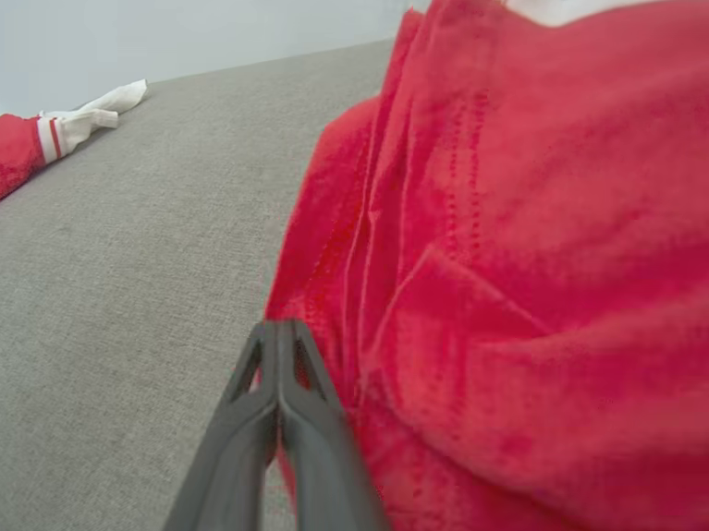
Relative to the camera, the surface at (x=356, y=10) sits at a depth of 55.3 centimetres.
Relative to the camera, the surface at (x=270, y=221) sits at a depth of 21.1 centimetres.
Relative to the camera, the surface at (x=50, y=513) sits at a depth of 14.0 centimetres.
Relative to the camera, the surface at (x=41, y=409) sits at a depth of 17.4 centimetres.
